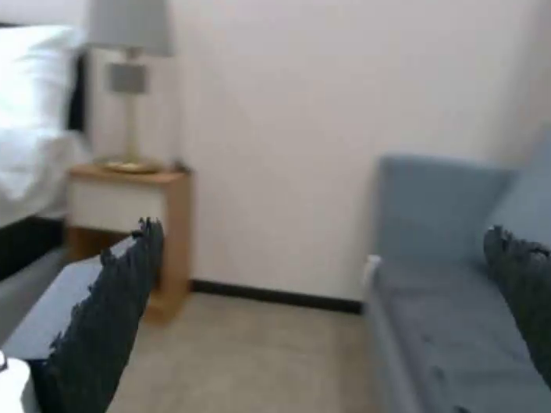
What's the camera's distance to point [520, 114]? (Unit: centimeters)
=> Approx. 158.0 centimeters.
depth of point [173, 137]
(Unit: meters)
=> Approx. 1.756 meters.
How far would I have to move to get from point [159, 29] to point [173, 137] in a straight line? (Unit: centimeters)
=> Approx. 39.2 centimeters.
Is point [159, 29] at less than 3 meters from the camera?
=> Yes.
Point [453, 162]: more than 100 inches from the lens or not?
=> No.
